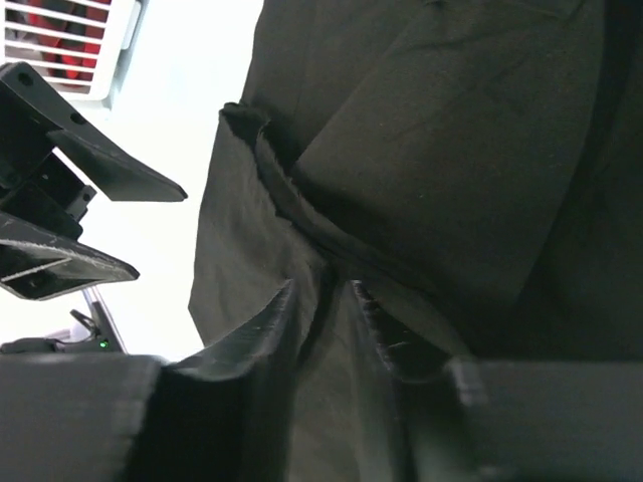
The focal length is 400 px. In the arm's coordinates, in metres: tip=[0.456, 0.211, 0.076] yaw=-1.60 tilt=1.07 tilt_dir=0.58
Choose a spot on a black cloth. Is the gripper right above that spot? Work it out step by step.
Black cloth: pixel (403, 148)
Where the gripper would land: (397, 268)
Error right in the image ~ 0.004 m
Error up in the image ~ 0.054 m
Image right, in the arm's axes = (cos(yaw), sin(yaw)) = (cos(-1.60), sin(-1.60)) = (-0.029, -1.000)
Image up, in the arm's axes = (-sin(yaw), cos(yaw)) = (1.000, -0.029)
Move = error right * image right + error up * image up = 0.004 * (-0.029, -1.000) + 0.054 * (1.000, -0.029) = (0.054, -0.006) m
New position = tip + move = (0.456, 0.211) + (0.054, -0.006) = (0.510, 0.205) m
Length of the move = sqrt(0.054**2 + (-0.006)**2) = 0.054 m
Lined up (within 0.02 m)? 0.054 >= 0.02, so no
